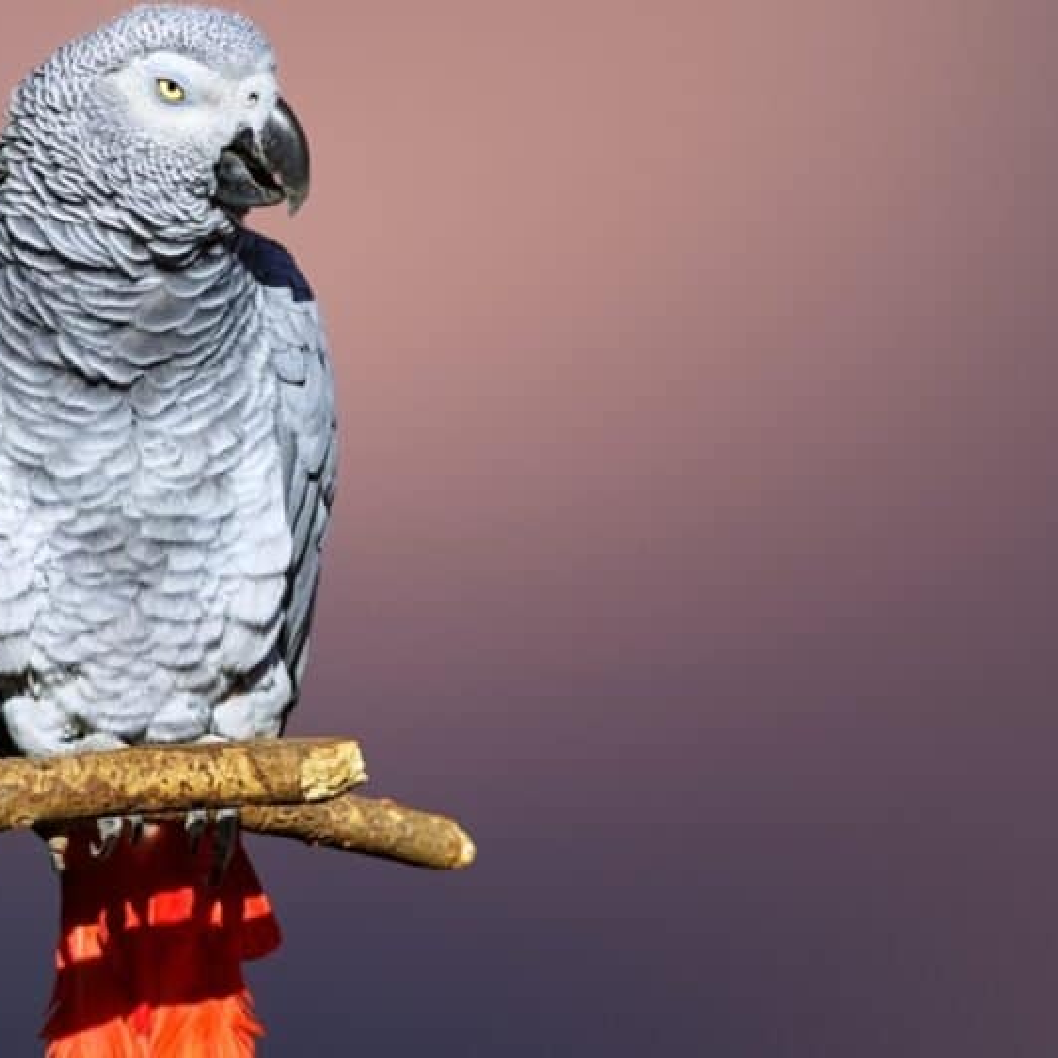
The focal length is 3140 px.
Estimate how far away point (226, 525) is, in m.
0.993
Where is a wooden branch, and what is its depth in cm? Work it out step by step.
Location: (370, 829)
Edges: (240, 811), (475, 845)
Span in the image = √((475 - 240)² + (845 - 811)²) = 237 px
Actual span ≈ 7.0 cm
Depth = focal length · actual span / span in the image = 3140 · 7.0 / 237 = 92.7 cm
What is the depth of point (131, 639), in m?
0.988
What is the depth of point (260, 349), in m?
1.011
